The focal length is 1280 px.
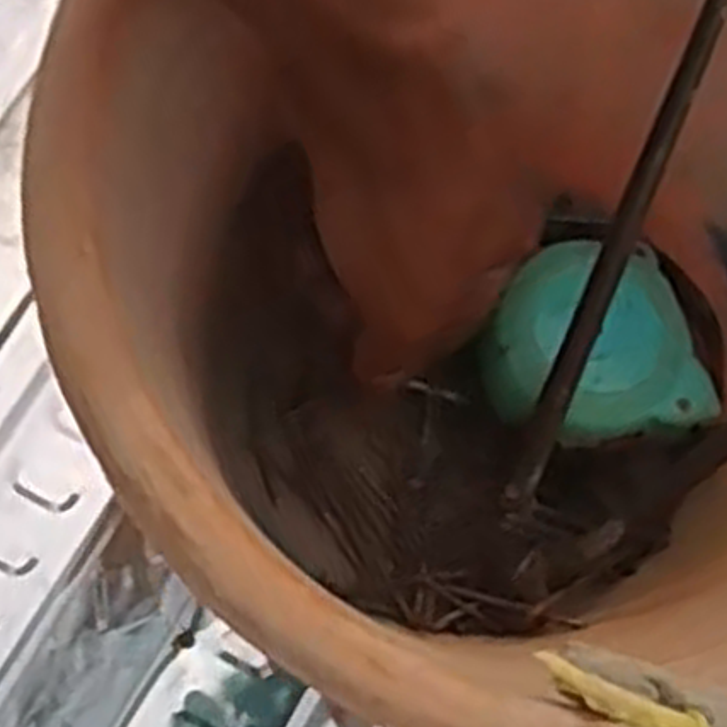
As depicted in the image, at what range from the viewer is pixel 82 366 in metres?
0.27

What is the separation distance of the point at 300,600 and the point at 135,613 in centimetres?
21.9

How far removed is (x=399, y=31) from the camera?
29.3cm

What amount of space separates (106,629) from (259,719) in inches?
2.63

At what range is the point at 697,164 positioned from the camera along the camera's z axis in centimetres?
45.7

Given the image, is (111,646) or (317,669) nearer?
(317,669)

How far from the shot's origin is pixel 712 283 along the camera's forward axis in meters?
0.48

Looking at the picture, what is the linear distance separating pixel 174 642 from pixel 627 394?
0.19 metres

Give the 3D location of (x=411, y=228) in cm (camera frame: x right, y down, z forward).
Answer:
(1.3, -3.7, 35.2)

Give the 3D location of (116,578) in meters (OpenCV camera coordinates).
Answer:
(-0.089, 0.078, 0.460)

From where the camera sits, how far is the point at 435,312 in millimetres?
391

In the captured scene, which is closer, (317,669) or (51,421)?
(317,669)

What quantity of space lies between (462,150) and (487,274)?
74mm

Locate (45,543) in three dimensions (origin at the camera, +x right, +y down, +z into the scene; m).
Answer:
(-0.112, 0.064, 0.451)

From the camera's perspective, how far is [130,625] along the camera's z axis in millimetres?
466

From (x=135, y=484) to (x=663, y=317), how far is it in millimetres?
256

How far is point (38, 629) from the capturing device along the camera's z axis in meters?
0.45

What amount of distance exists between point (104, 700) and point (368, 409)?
5.69 inches

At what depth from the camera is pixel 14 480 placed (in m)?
0.46

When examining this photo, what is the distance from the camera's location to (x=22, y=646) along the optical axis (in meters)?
0.44
